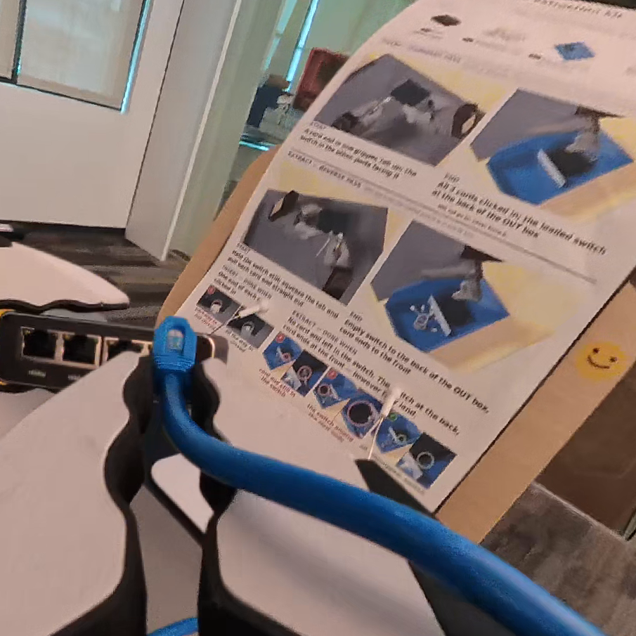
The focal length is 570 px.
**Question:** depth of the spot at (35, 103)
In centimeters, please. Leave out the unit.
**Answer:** 291

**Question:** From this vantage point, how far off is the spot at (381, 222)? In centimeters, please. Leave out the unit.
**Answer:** 48

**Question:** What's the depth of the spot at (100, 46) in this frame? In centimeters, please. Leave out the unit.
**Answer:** 317

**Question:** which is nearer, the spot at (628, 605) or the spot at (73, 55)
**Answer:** spot at (628, 605)

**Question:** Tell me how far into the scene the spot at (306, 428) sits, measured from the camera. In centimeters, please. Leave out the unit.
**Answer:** 10

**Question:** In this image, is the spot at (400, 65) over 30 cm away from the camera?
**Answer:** Yes.

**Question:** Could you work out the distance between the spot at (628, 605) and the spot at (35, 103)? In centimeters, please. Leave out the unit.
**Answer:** 341

